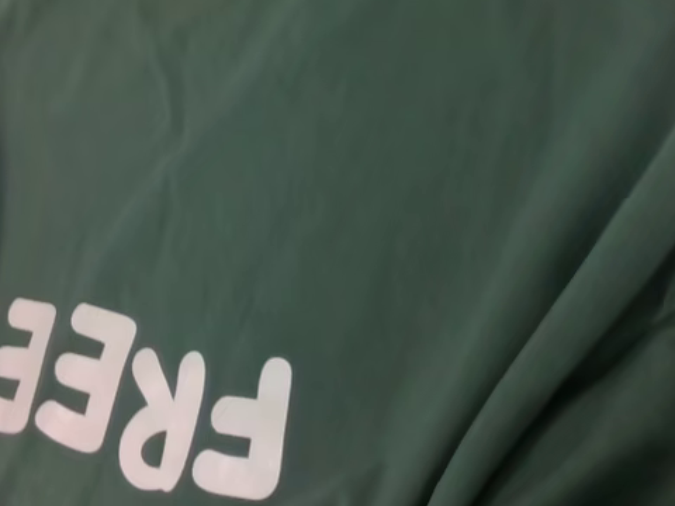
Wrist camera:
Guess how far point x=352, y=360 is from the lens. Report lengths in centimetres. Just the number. 27.3
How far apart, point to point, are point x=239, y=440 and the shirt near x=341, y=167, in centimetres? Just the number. 9.9
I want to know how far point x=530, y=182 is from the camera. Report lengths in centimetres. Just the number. 25.8
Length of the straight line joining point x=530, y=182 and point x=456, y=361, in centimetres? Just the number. 5.9
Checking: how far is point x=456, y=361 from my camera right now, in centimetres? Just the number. 25.2
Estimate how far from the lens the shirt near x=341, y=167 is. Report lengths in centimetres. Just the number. 29.4
